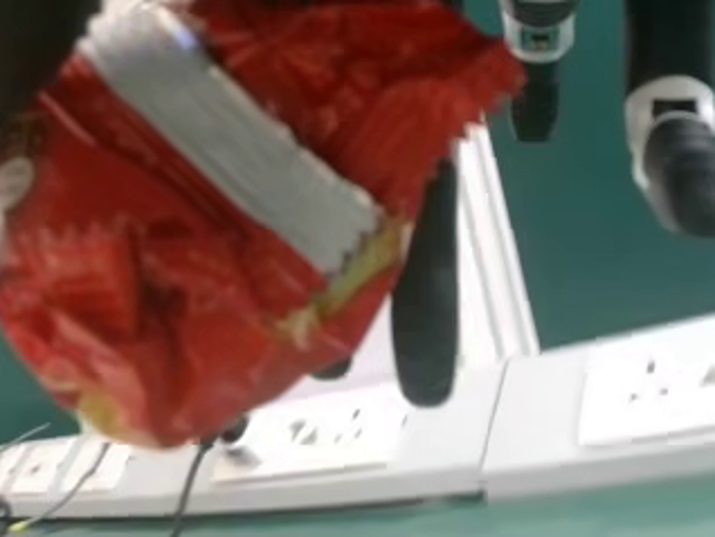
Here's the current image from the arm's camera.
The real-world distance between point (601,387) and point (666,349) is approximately 0.054 m.
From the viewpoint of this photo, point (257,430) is 0.839 m away.
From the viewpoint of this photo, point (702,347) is 0.553 m away.
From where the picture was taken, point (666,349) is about 0.575 m away.
